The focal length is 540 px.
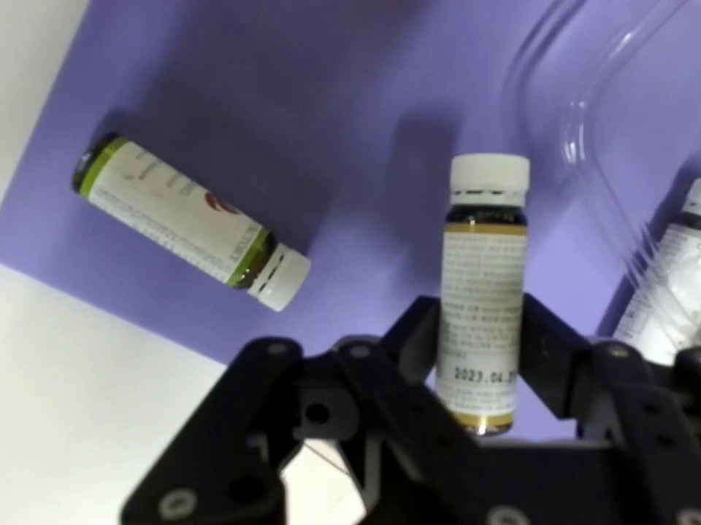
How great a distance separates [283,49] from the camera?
0.617 feet

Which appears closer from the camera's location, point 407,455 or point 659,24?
point 407,455

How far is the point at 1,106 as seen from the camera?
18.5 centimetres

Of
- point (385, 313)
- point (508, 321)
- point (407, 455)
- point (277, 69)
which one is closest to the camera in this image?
point (407, 455)

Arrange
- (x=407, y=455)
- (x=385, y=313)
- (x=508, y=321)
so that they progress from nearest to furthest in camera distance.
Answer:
(x=407, y=455) → (x=508, y=321) → (x=385, y=313)

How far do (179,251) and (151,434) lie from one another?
85mm

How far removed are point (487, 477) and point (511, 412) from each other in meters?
0.083

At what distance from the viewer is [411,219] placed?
0.675ft

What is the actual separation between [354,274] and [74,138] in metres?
0.109

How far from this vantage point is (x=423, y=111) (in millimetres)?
197

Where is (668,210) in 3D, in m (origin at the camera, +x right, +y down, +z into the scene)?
(0.130, -0.021, 0.214)

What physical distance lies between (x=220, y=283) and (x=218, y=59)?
0.263 ft

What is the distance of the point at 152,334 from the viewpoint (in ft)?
0.682

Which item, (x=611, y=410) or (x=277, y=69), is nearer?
(x=611, y=410)

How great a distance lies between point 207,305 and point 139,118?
0.071 m

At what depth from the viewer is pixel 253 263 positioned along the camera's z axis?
181 millimetres

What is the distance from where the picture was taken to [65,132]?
189mm

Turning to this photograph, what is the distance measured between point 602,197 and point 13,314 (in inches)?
8.98

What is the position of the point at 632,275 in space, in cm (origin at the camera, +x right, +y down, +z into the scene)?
(11.9, 0.6, 21.9)

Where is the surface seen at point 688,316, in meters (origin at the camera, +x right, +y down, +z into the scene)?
(0.131, 0.021, 0.201)

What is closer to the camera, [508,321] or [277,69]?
[508,321]

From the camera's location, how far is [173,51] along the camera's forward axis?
18.5 cm

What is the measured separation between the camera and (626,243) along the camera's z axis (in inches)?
8.49
